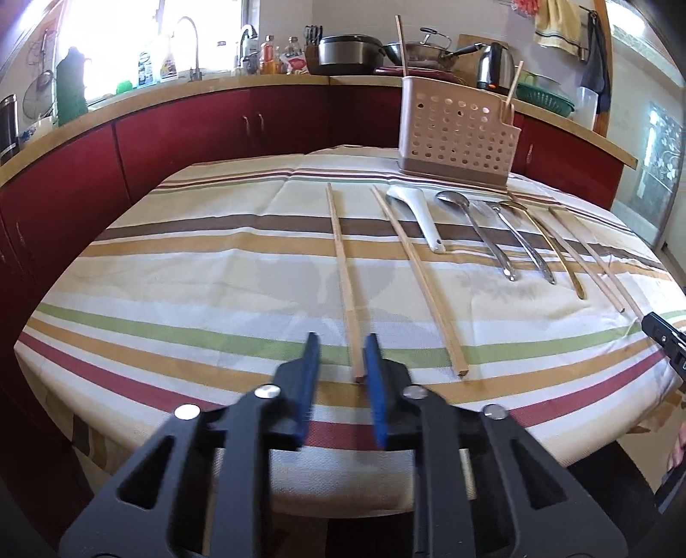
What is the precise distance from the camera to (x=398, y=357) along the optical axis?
0.422 ft

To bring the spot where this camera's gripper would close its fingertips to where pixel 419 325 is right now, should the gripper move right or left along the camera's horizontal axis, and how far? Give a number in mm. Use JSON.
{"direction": "right", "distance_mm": 44}

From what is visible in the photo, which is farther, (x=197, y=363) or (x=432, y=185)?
(x=432, y=185)

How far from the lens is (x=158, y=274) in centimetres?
17.4

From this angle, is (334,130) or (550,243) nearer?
(550,243)

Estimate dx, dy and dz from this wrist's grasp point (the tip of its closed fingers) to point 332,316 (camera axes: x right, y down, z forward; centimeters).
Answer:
(-0.6, -1.2, 1.9)

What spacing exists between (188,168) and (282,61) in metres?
0.967

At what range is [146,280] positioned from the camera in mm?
168

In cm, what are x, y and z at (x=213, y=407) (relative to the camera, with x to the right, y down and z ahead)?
(-6.1, 6.1, 10.2)

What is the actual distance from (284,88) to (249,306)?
0.838 metres

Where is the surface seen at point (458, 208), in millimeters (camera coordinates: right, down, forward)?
(130, -77, 272)

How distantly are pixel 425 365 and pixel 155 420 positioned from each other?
140 millimetres

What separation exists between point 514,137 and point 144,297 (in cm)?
48.7

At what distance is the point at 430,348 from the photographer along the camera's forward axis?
133mm

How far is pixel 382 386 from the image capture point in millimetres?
81

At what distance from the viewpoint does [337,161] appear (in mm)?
391

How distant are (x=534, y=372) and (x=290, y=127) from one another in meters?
0.928

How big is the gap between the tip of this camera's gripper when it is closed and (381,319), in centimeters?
3.0

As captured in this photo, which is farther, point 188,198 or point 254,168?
point 254,168

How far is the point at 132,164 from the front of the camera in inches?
16.58

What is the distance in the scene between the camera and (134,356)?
11.6 centimetres

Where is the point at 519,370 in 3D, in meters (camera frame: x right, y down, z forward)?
(0.099, 0.053, 0.118)

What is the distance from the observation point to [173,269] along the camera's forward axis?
17.8 centimetres

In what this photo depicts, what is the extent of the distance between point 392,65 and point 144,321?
4.210 feet

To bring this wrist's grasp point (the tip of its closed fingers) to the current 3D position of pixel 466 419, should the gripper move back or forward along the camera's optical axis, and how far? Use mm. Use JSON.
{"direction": "back", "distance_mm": 64}

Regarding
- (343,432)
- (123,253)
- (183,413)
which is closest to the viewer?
(183,413)

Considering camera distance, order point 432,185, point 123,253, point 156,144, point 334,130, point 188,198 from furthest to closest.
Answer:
point 334,130, point 156,144, point 432,185, point 188,198, point 123,253
